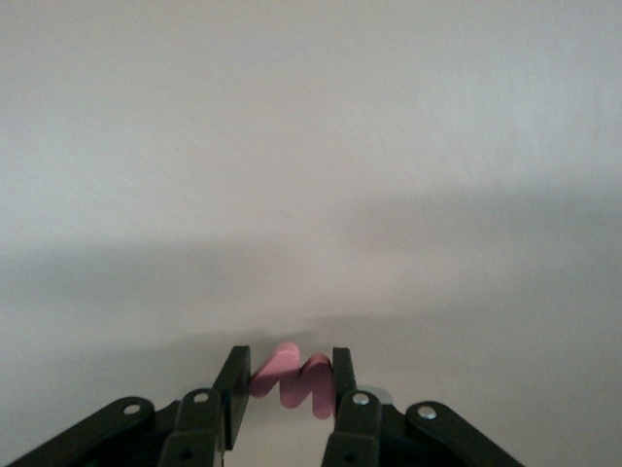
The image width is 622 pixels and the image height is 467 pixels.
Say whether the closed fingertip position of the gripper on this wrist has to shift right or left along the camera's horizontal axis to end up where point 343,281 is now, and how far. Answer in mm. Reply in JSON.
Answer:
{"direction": "right", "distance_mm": 26}

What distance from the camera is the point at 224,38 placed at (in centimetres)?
18.1

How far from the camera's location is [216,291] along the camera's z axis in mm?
194

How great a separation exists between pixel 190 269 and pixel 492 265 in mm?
155

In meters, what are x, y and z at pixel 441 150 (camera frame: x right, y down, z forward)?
(0.064, -0.044, 0.188)

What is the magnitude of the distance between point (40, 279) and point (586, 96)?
11.48 inches

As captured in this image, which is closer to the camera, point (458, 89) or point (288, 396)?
point (288, 396)

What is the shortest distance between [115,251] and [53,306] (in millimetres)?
44

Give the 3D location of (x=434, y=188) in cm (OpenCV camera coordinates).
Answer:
(6.1, -2.5, 19.0)

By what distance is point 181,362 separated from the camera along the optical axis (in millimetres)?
198

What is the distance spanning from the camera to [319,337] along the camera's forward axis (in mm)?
197

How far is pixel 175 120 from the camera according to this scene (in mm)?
184

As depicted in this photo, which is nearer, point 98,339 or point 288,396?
point 288,396

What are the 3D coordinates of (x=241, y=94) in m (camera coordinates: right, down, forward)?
(-0.035, -0.070, 0.184)

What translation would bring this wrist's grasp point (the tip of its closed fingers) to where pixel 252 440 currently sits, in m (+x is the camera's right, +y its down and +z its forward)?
(-0.023, 0.048, 0.039)

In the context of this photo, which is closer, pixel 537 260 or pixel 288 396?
pixel 288 396

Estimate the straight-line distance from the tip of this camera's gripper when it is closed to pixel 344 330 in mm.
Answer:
44

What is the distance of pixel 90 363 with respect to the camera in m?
0.197

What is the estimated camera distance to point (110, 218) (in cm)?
18.9

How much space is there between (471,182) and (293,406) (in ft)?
0.445

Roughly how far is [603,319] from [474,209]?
9.3 cm

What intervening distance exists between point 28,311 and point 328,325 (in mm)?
156

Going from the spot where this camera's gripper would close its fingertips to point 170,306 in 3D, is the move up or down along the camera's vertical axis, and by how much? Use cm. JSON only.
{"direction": "up", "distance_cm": 2.6}

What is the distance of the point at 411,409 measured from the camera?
11.2cm

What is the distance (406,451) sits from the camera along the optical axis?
0.343ft
